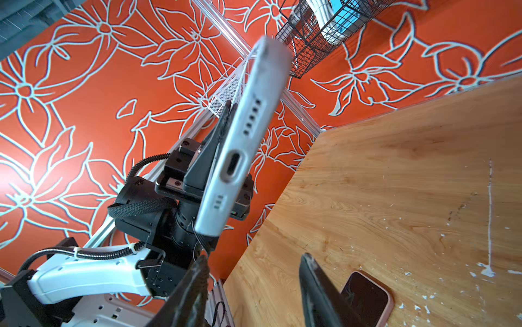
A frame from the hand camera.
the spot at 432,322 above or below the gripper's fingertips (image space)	below
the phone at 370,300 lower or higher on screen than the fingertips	lower
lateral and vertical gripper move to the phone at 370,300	18.3 cm right, 22.6 cm down
